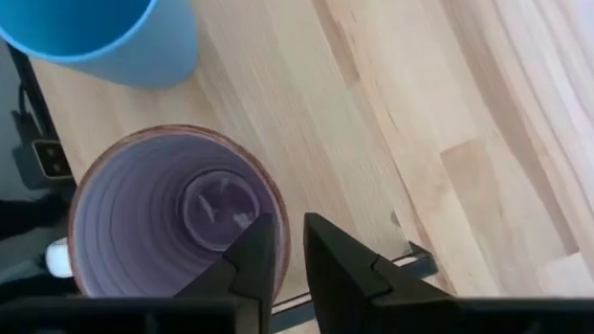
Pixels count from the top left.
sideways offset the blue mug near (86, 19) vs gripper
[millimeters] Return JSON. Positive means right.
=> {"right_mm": -107}
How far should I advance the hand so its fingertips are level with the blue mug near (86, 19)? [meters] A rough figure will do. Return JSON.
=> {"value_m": 0.11}
